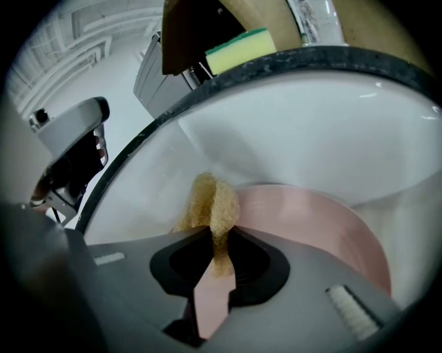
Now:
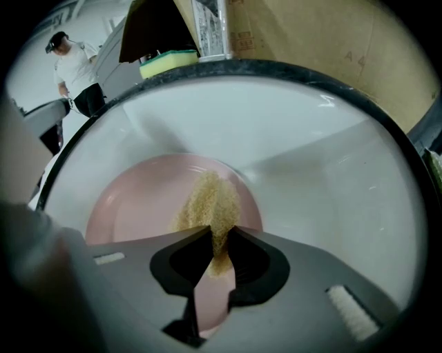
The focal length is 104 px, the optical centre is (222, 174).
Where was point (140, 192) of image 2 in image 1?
hidden
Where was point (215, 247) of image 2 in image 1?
on the gripper
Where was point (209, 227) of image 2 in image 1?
on the gripper
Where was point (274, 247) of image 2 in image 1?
on the gripper
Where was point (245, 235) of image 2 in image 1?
on the gripper
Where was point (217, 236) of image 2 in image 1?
on the gripper
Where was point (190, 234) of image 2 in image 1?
on the gripper
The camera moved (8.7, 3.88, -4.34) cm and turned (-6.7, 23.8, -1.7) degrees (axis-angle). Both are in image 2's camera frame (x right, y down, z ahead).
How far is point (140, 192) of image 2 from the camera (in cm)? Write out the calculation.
Same point in image 1: hidden, so can't triangulate
Depth by eye ≈ 15.7 cm
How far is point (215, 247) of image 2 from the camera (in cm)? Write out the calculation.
Same point in image 1: it moves with the camera, so can't triangulate
Depth by eye ≈ 9.6 cm
